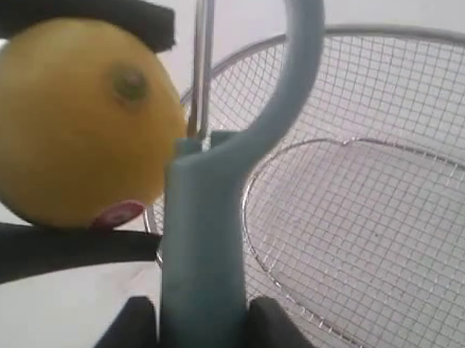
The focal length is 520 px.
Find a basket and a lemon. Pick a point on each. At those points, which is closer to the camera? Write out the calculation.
Basket: pixel (388, 234), depth: about 33.0 cm
Lemon: pixel (65, 122), depth: about 12.2 cm
Comparison: 12.2 < 33.0
Closer: lemon
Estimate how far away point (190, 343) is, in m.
0.100
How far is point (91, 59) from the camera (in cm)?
12.4
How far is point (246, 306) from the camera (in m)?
0.107
